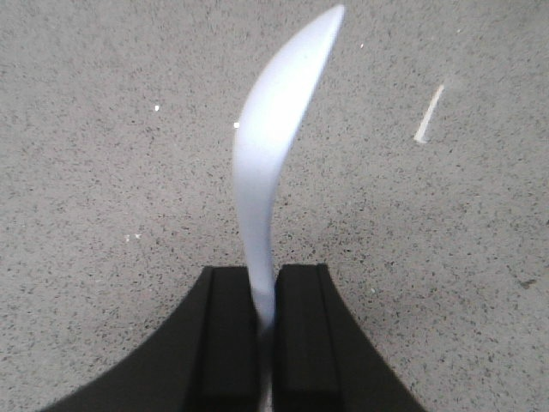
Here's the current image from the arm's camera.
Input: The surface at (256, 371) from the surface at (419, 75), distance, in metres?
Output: 0.385
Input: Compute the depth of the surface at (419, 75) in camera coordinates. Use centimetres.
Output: 40.5
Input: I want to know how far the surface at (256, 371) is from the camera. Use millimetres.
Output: 79
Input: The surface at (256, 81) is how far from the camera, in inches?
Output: 16.1
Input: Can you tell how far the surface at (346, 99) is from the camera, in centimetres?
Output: 39.8
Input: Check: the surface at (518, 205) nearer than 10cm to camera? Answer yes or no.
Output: no
